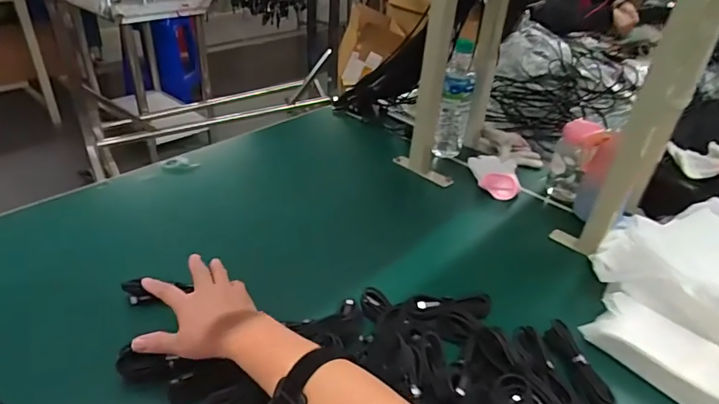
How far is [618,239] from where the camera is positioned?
2.197 ft

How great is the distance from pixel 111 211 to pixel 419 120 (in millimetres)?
551

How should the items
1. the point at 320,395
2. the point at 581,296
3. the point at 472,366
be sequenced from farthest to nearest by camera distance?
the point at 581,296
the point at 472,366
the point at 320,395

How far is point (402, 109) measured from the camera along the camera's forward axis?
3.687ft

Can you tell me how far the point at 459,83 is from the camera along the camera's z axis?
86.9cm

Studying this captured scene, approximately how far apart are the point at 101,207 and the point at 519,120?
2.926ft

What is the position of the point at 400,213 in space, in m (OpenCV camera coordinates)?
(0.078, 0.022, 0.897)

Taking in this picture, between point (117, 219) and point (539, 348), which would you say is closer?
point (539, 348)

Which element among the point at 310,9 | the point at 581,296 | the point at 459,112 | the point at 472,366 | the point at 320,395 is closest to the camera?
the point at 320,395

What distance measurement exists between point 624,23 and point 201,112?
6.153ft

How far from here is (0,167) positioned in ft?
6.239

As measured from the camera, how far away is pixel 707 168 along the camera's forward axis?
867 millimetres

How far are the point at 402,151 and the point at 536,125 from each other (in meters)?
0.311

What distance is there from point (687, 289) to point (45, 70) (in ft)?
9.263

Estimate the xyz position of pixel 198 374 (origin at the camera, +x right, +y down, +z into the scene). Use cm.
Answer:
(-16.8, 17.9, 49.6)

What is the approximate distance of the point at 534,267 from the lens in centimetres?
67.1

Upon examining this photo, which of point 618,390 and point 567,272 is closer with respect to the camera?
point 618,390

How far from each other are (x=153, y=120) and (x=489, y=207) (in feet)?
6.077

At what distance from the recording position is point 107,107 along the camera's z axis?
194.8 centimetres

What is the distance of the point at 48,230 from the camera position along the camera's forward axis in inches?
30.05

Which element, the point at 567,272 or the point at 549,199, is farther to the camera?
the point at 549,199

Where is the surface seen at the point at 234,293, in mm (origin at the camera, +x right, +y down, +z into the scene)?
(-135, 99, 513)

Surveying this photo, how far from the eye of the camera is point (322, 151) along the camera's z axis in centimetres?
106.8
